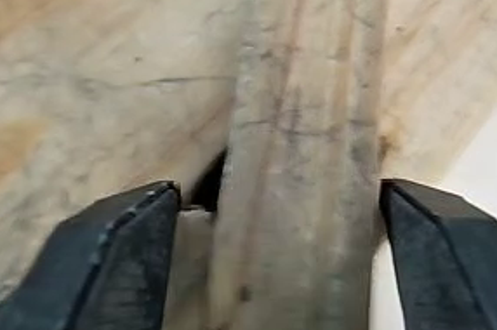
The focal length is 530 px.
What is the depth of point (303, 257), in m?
0.094
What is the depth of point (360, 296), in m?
0.092
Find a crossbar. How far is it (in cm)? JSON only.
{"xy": [304, 92], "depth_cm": 10.4}
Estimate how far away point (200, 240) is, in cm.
10.0
